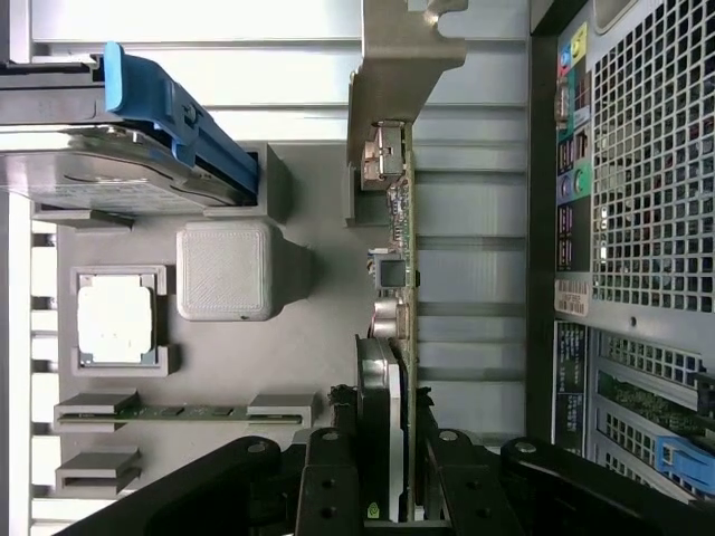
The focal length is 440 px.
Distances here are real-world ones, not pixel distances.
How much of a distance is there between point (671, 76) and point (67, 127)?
19.5 cm

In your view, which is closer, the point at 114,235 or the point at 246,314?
the point at 246,314

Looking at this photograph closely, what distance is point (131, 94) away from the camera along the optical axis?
0.106 m

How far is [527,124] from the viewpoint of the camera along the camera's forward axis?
247 mm

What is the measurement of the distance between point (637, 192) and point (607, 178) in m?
0.023

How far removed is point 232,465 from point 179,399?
0.628ft

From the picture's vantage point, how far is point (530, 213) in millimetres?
245

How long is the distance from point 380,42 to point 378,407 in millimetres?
95

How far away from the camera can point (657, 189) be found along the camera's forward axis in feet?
0.520

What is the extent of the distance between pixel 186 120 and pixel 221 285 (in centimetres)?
5.6

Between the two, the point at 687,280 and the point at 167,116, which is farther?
the point at 687,280

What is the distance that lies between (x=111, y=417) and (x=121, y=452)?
0.124 feet

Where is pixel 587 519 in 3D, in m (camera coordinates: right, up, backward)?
(0.046, -0.049, -0.087)

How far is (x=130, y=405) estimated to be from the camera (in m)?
0.256

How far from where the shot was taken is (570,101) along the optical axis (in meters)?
0.229

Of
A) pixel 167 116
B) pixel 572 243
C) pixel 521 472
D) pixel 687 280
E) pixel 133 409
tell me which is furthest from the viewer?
pixel 133 409

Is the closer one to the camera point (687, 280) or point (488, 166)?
point (687, 280)

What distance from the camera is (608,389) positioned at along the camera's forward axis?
225mm

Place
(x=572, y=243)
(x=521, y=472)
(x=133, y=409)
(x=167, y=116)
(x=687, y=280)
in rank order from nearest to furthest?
(x=521, y=472), (x=167, y=116), (x=687, y=280), (x=572, y=243), (x=133, y=409)

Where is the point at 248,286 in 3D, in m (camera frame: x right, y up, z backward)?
(-0.030, -0.004, -0.122)

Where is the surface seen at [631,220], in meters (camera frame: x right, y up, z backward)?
(0.111, 0.021, -0.176)

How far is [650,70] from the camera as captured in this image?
0.167 meters

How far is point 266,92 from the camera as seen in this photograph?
0.269 meters
